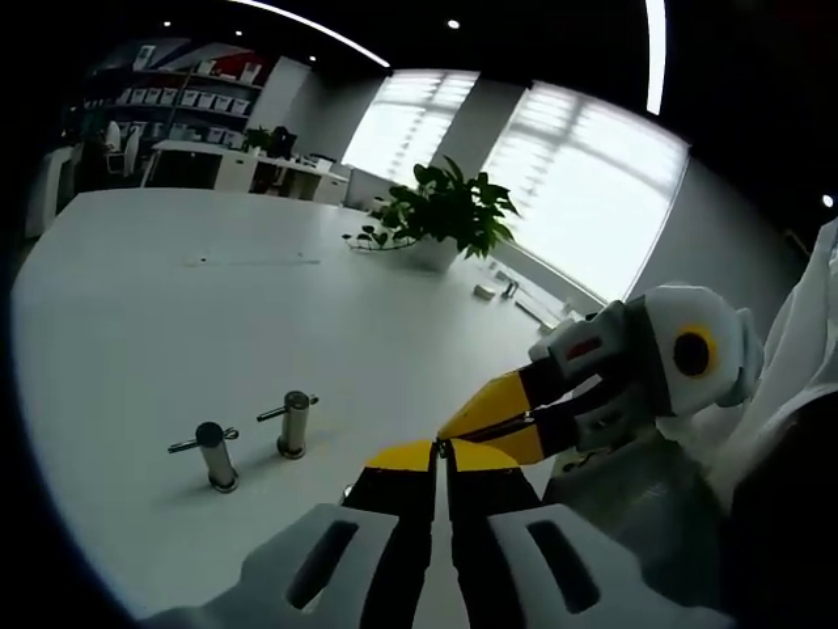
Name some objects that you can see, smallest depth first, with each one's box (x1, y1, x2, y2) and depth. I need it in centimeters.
green potted plant: [343, 157, 519, 271]; 80.2 cm
white desk: [153, 140, 348, 204]; 182.0 cm
green potted plant: [242, 127, 272, 155]; 207.4 cm

